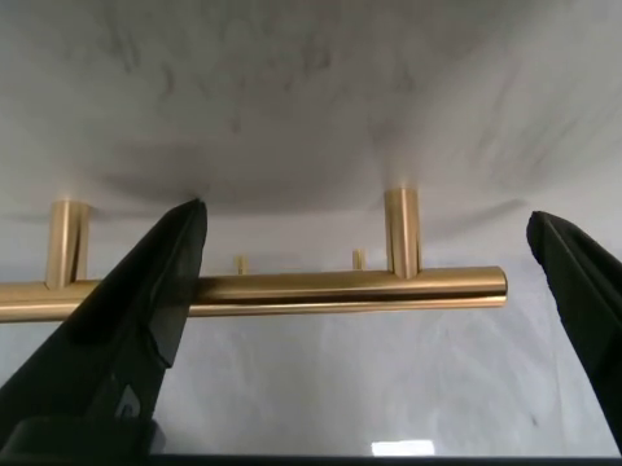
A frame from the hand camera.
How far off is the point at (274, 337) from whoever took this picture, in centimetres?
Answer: Roughly 50.6cm.
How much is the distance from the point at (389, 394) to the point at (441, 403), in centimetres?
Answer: Somewhere around 6.3cm.
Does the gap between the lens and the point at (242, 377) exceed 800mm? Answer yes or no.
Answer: No
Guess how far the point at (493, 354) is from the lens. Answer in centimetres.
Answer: I'd say 49.7cm.
